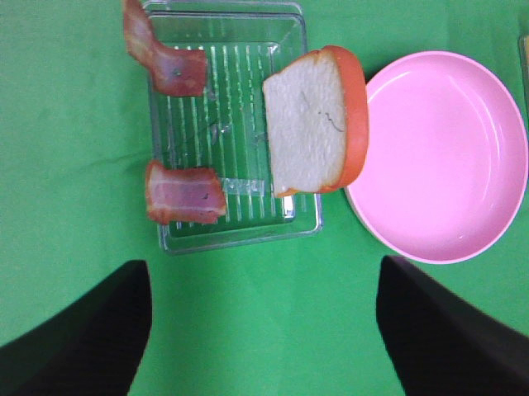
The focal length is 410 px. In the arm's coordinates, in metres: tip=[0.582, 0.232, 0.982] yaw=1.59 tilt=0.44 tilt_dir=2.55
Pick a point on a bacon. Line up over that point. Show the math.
Bacon: at (178, 194)
Spot straight below the gripper: (183, 213)
Gap right in the picture ≈ -0.004 m
Gap up in the picture ≈ 0.016 m
Picture right, in the arm's axes = (cos(yaw), sin(yaw)) = (cos(1.59), sin(1.59)) = (-0.019, 1.000)
Picture up, in the arm's axes = (-sin(yaw), cos(yaw)) = (-1.000, -0.019)
Move = gap right · picture right + gap up · picture up = -0.004 · (-0.019, 1.000) + 0.016 · (-1.000, -0.019) = (-0.016, -0.004) m
Goal = tip + move = (0.582, 0.232) + (-0.016, -0.004) = (0.566, 0.228) m
Distance to move = √((-0.016)² + (-0.004)²) = 0.016 m
Lined up before the move (within 0.02 m)? 0.016 < 0.02, so yes
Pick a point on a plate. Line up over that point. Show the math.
Plate: at (438, 190)
Spot straight below the gripper: (183, 213)
Gap right in the picture ≈ 0.261 m
Gap up in the picture ≈ 0.022 m
Picture right, in the arm's axes = (cos(yaw), sin(yaw)) = (cos(1.59), sin(1.59)) = (-0.019, 1.000)
Picture up, in the arm's axes = (-sin(yaw), cos(yaw)) = (-1.000, -0.019)
Move = gap right · picture right + gap up · picture up = 0.261 · (-0.019, 1.000) + 0.022 · (-1.000, -0.019) = (-0.027, 0.261) m
Goal = tip + move = (0.582, 0.232) + (-0.027, 0.261) = (0.555, 0.493) m
Distance to move = √((-0.027)² + 0.261²) = 0.262 m
Lined up before the move (within 0.02 m)? 0.262 ≥ 0.02, so no
